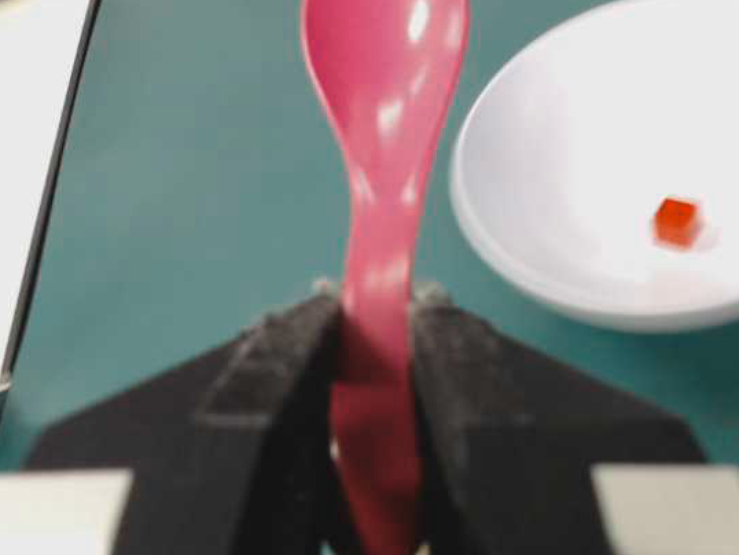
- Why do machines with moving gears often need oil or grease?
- Lubrication reduces friction and wear between the moving parts.
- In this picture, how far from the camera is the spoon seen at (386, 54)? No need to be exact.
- 169 millimeters.
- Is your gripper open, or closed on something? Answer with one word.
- Closed
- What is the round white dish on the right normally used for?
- Holding or serving food
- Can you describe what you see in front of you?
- My dark gripper fingers are holding a shiny pink spoon over a teal surface. To the right is a white bowl with a small red cube in it. Along the left edge is part of a white object with a dark border.
